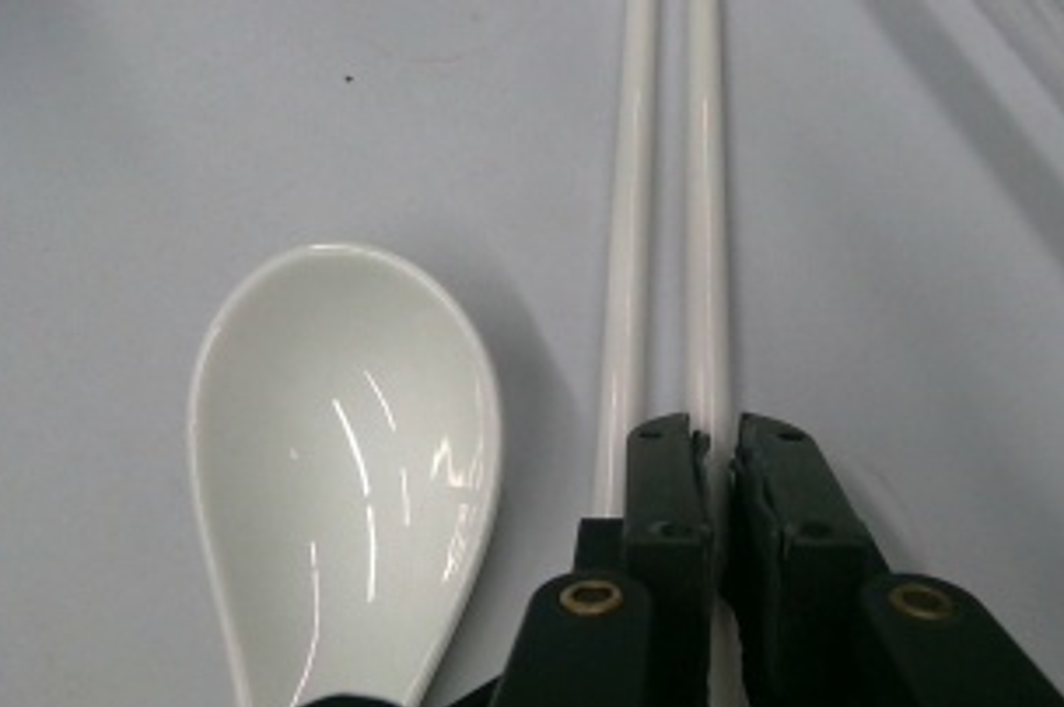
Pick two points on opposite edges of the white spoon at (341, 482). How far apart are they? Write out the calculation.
Actual size ≈ 4.7 cm
Endpoints: (197, 511), (499, 451)
Size in pixels = √((499 − 197)² + (511 − 451)²) = 308 px
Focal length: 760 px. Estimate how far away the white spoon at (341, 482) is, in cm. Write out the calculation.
Distance from the camera = focal length × actual size ÷ size in pixels = 760 × 4.7 ÷ 308 = 11.6 cm
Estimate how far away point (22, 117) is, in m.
0.134
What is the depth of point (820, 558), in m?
0.068
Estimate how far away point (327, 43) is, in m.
0.136
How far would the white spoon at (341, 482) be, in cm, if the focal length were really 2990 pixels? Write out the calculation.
Distance from the camera = focal length × actual size ÷ size in pixels = 2990 × 4.7 ÷ 308 = 45.6 cm
